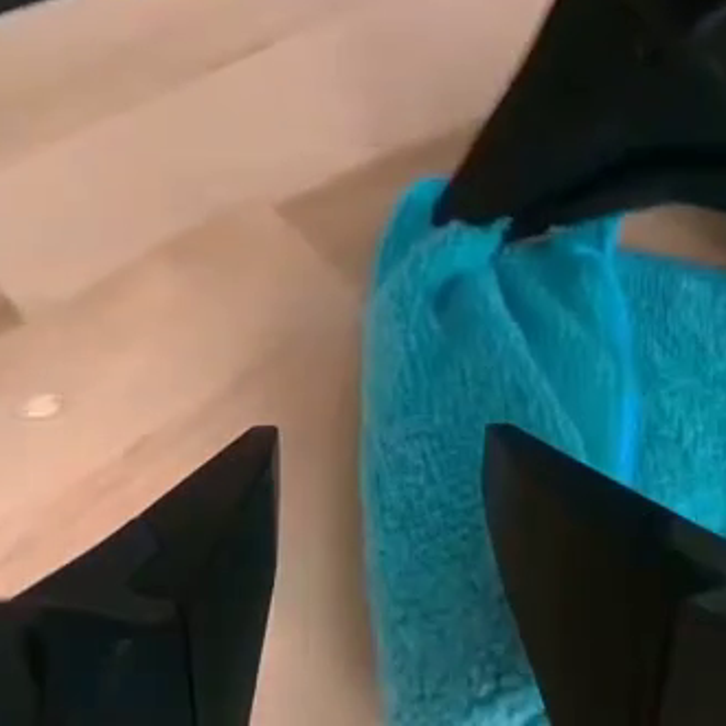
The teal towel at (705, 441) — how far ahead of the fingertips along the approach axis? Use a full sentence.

Only counting the approach direction, the teal towel at (705, 441) is forward of the fingertip plane by 52 mm.

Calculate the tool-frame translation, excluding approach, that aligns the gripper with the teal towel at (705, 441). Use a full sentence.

Aligning the claw with the teal towel at (705, 441) in the gripper's frame takes 81 mm right and 27 mm down.

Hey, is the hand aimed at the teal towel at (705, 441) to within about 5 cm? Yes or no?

No.

